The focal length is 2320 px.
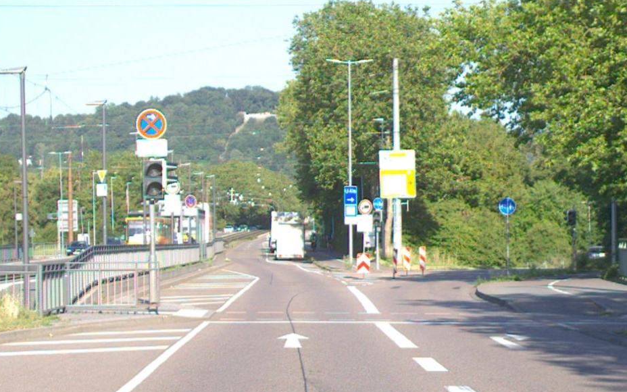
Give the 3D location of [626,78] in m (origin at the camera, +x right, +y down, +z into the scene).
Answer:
(10.32, -3.85, 76.31)

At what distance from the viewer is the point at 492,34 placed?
7465cm

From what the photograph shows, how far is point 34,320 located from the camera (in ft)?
113

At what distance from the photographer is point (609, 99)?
7082cm

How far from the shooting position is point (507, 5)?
7644 centimetres

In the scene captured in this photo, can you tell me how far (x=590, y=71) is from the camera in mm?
71919

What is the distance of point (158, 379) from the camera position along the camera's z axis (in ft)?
78.8

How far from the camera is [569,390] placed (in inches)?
898

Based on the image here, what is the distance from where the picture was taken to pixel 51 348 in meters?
29.5

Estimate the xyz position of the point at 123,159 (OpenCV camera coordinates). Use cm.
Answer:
(-494, -96, 6038)

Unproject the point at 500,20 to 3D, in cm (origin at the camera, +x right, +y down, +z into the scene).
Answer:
(597, -554, 7386)

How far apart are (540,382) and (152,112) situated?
23.3 metres

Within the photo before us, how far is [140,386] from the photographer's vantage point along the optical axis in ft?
74.4
